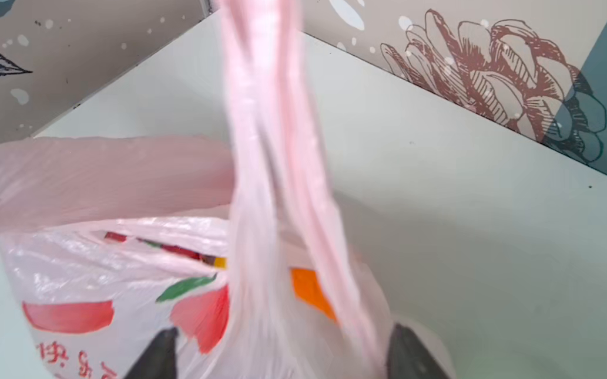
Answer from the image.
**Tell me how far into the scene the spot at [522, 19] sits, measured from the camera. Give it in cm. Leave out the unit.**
39.3

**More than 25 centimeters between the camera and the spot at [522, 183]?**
yes

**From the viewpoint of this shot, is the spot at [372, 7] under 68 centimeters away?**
yes

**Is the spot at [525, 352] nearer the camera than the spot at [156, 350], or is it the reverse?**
spot at [156, 350]

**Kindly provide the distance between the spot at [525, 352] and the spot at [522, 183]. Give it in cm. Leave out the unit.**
15.9

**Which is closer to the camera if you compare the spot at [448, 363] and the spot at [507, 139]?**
spot at [448, 363]

